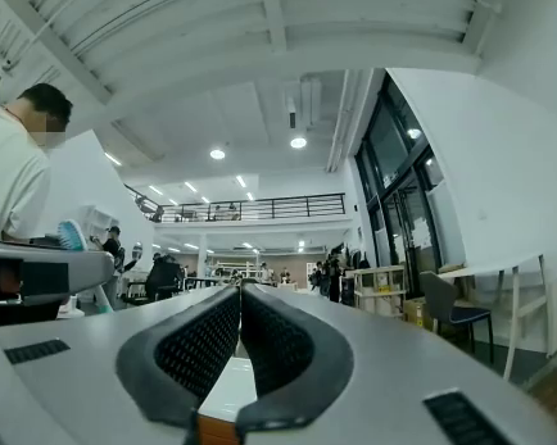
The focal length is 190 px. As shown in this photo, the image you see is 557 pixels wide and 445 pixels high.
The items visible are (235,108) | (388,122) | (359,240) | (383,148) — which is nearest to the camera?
(388,122)

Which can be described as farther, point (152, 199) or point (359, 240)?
point (152, 199)

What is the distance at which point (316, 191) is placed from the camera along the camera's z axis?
6.51m

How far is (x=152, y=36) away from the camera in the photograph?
862 mm

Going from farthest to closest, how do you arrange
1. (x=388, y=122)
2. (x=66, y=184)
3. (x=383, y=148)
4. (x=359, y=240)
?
1. (x=359, y=240)
2. (x=383, y=148)
3. (x=388, y=122)
4. (x=66, y=184)

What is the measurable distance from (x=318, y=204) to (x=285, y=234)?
144.2 cm

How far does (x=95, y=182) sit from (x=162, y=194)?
13.333ft

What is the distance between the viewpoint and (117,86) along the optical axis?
46.59 inches

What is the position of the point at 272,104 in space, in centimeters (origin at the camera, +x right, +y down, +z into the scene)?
(-7.5, -318.1, 466.2)

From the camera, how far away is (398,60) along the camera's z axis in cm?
111.2

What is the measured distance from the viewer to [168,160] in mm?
6599

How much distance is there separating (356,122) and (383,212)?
2267mm

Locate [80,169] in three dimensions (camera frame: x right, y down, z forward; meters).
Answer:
(-3.726, -0.859, 2.434)

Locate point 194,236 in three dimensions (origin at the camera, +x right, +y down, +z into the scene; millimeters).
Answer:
(-2886, 553, 6359)

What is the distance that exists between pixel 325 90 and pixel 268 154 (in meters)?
3.02

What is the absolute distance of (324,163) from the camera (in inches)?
266.68

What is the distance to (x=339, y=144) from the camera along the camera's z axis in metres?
5.37

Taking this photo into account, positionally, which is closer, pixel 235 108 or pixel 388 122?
pixel 388 122

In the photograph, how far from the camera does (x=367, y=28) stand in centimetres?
103.2

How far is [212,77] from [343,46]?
102.3cm

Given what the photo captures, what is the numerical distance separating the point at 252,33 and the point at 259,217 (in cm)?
559.0

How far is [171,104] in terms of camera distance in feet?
13.92

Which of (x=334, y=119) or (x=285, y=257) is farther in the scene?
(x=285, y=257)
